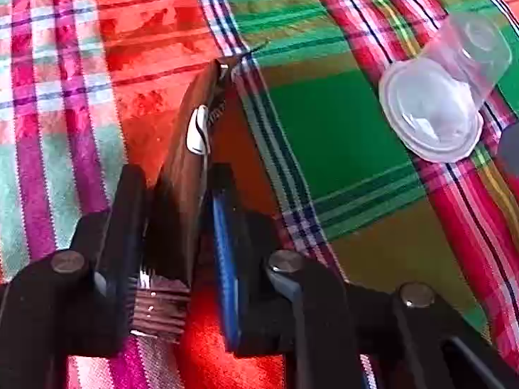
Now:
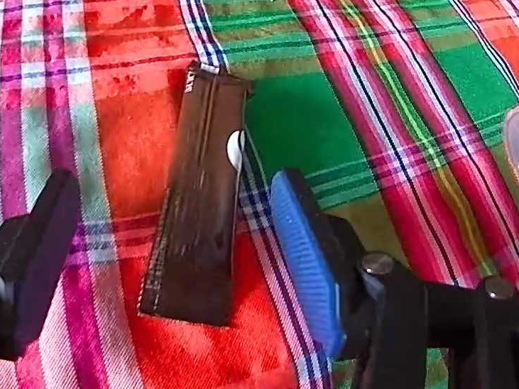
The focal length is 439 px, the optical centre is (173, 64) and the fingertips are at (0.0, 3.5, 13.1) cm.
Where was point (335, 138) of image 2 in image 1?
[379, 141]
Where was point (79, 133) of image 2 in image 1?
[106, 160]
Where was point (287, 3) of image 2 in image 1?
out of view
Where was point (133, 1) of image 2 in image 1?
[152, 5]
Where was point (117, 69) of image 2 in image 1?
[141, 83]
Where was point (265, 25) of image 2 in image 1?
[294, 22]
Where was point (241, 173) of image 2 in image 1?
[282, 189]
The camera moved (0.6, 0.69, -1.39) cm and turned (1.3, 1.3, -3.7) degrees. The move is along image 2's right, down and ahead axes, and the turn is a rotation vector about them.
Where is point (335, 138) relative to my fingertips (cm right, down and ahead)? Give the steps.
In image 1: (379, 141)
Lens distortion: too large to triangulate
Depth by eye ≈ 15.3 cm
Right of the camera ≈ 6.0 cm
Down from the camera ≈ 2.7 cm
From the fingertips = (right, down, depth) - fingertips = (6.0, 2.7, 15.3) - (0.0, 3.5, 13.1) = (6.0, -0.8, 2.2) cm
Between the fingers? no
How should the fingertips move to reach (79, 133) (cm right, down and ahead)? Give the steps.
In image 1: (106, 160)
Lens distortion: small
Corrected for the turn = (106, 160) rotated by (-1.3, -1.3, 3.7) degrees = (89, 166)
Disparity in y = 166 - 133 = 33 px
Pixels from centre = 166 - 64 = 102 px
Depth = (focal length × move down - pixels from centre × move ahead) / disparity = (439 × 0.69 - 102 × (-1.39)) / 33 = (302.91 - (-141.78)) / 33 = 444.69 / 33 = 13.5 cm
Right of the camera = (x - centre x) × depth / focal length = (79 - 173) × 13.5 / 439 = -2.9 cm
Down from the camera = (y - centre y) × depth / focal length = (133 - 64) × 13.5 / 439 = 2.1 cm
From the fingertips = (right, down, depth) - fingertips = (-2.9, 2.1, 13.5) - (0.0, 3.5, 13.1) = (-2.9, -1.4, 0.4) cm
Between the fingers? maybe
